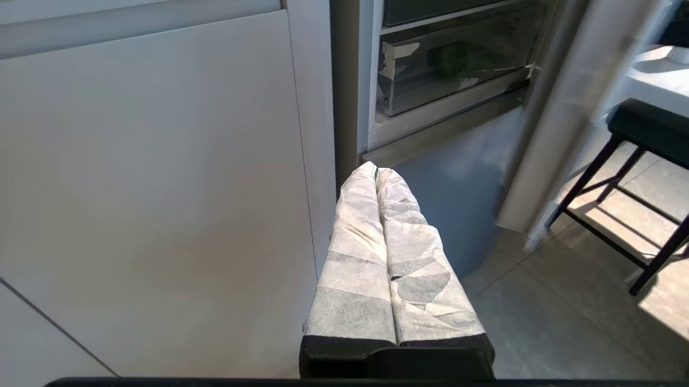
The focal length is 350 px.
If I'm looking through this camera, how far away is the spot at (222, 260)?
It's 27.4 in away.

Find which of the spot at (119, 363) and the spot at (162, 167) lies farther from the camera.
The spot at (119, 363), I'd say.

does the spot at (148, 193) exceed 9.3 in in distance from the camera
Yes or no?
Yes

Does the spot at (161, 91) appear deeper in the image than the spot at (605, 314)? Yes or no?
No

Need depth of the spot at (149, 48) from the camera.
About 16.7 in from the camera.

Judging from the image, how far is the spot at (605, 314) from the spot at (119, 363)?
About 61.4 in, straight-line.

how far is it the spot at (149, 48) to the spot at (161, 91)
About 2.1 in apart.

